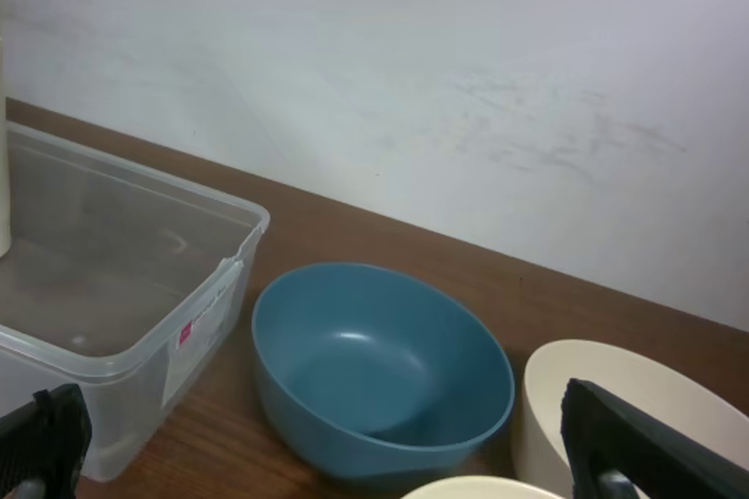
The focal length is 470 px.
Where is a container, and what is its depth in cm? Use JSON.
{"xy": [102, 309], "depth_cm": 35.7}
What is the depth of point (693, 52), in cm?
47.8
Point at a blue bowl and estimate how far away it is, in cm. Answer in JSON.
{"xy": [386, 391], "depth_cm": 34.4}
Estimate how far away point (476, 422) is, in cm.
27.4
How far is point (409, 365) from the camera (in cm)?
36.3
